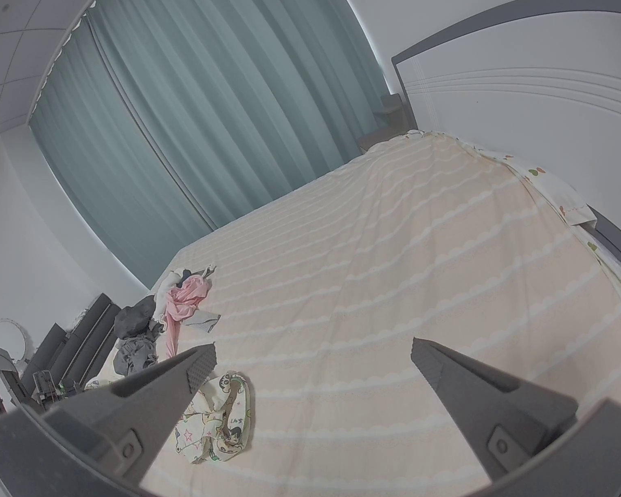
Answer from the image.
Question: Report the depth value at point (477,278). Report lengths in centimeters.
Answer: approx. 28.0 cm

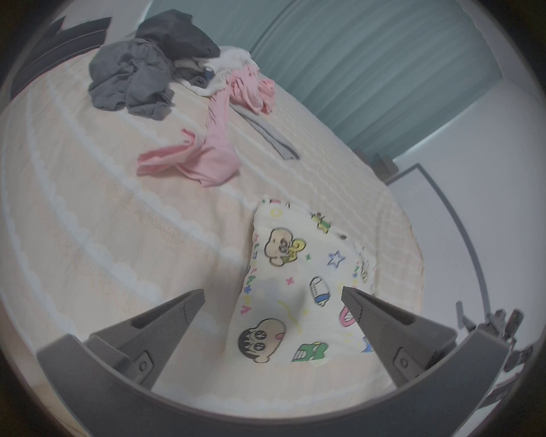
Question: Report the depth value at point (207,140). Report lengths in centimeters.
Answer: approx. 21.1 cm

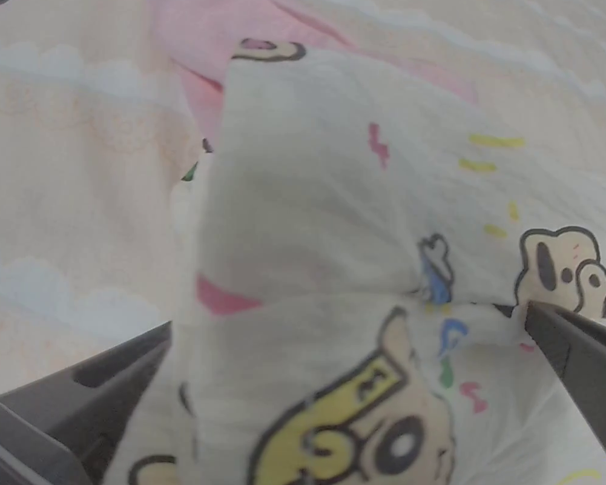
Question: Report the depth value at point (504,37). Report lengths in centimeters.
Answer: approx. 12.8 cm

